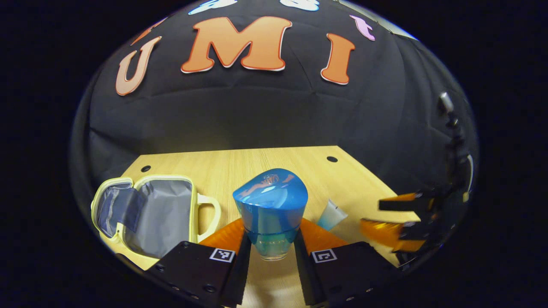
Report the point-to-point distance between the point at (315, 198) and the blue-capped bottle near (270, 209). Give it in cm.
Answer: It comes to 36 centimeters.
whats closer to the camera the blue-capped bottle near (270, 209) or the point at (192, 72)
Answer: The blue-capped bottle near (270, 209) sits closer.
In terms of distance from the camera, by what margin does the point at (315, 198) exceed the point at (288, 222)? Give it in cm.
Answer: The point at (315, 198) is 31 centimeters farther back.
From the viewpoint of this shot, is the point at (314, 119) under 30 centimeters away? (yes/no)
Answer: no
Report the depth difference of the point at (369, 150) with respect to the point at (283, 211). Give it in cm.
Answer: About 75 centimeters.
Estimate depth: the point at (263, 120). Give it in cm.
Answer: Around 55 centimeters.
